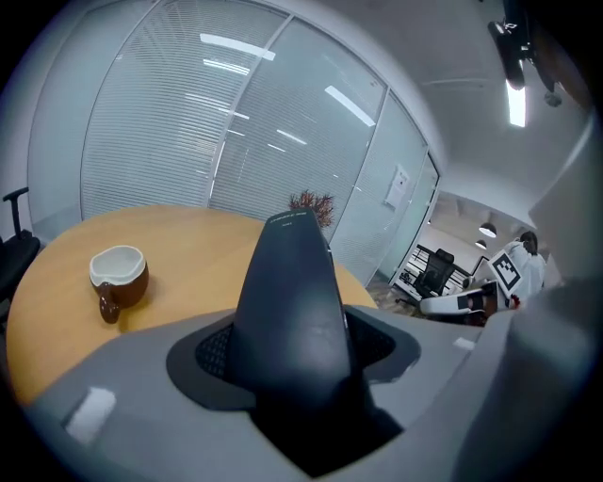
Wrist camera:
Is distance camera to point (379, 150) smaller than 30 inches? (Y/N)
N
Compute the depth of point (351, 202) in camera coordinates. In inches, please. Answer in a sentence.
It's about 50 inches away.
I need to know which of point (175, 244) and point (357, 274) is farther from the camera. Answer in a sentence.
That's point (357, 274).
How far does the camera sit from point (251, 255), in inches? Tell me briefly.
17 inches.
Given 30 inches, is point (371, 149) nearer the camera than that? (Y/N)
N
